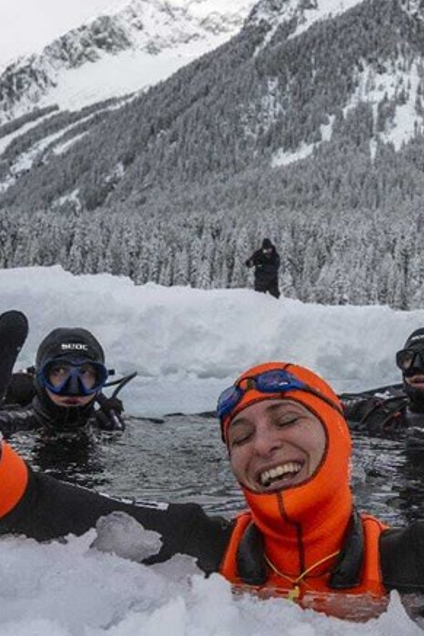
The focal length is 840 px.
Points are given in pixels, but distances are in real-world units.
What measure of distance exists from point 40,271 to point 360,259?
5756cm

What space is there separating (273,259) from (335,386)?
13.4 m

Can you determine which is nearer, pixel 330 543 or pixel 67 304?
pixel 330 543

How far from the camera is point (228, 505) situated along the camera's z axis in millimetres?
4220

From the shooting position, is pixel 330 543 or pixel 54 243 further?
pixel 54 243

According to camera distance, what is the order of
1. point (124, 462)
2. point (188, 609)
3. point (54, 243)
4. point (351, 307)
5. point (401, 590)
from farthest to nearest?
point (54, 243), point (351, 307), point (124, 462), point (401, 590), point (188, 609)

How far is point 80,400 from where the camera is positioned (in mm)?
5535

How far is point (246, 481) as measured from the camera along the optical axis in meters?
2.64

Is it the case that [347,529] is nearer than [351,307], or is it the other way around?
[347,529]

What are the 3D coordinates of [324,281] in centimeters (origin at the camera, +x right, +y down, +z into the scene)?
(796, -258, 5897)

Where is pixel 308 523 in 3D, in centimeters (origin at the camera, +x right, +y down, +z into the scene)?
(30, 65, 260)

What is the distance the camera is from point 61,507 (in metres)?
2.72

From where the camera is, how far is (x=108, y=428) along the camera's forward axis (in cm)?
573

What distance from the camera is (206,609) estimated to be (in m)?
1.80

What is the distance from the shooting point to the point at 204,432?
19.0 ft

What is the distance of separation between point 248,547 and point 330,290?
55229mm

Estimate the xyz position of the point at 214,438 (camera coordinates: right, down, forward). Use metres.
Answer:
(0.02, 0.82, 5.65)

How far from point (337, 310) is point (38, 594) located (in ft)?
20.9

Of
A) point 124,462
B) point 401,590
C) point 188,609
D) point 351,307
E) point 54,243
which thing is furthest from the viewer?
point 54,243

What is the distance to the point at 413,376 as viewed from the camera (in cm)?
529

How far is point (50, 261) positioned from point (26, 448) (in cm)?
6568

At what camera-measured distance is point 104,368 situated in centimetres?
558

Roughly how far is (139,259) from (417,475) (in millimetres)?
63675
